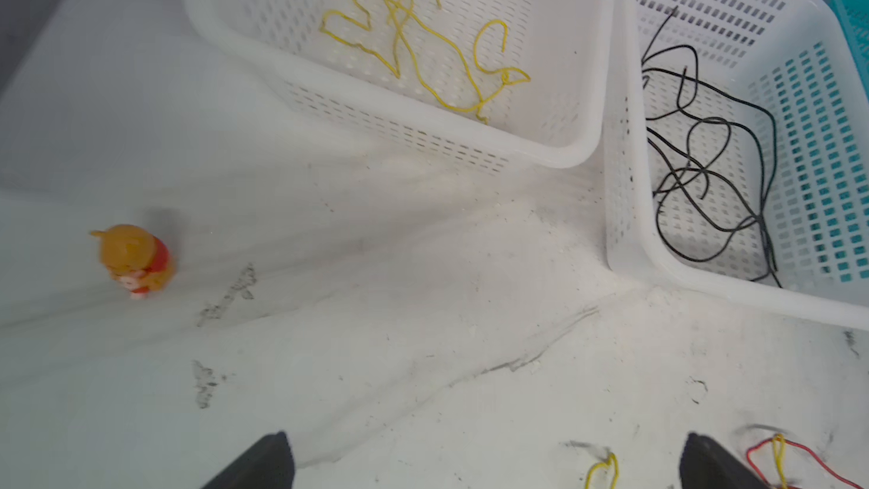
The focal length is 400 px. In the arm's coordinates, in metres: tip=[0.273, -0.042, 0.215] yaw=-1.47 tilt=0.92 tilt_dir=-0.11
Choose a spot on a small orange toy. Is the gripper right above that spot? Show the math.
Small orange toy: at (137, 259)
Going straight down, the gripper lands at: (406, 441)
Gap right in the picture ≈ -0.167 m
Gap up in the picture ≈ 0.092 m
Picture right, in the arm's axes = (cos(yaw), sin(yaw)) = (cos(-1.47), sin(-1.47)) = (0.101, -0.995)
Picture up, in the arm's axes = (-sin(yaw), cos(yaw)) = (0.995, 0.101)
Move = gap right * picture right + gap up * picture up = -0.167 * (0.101, -0.995) + 0.092 * (0.995, 0.101) = (0.075, 0.175) m
Target = tip + move = (0.273, -0.042) + (0.075, 0.175) = (0.348, 0.133) m
Distance to move = sqrt(0.075^2 + 0.175^2) = 0.190 m
Lined up (within 0.02 m)? 0.190 >= 0.02, so no
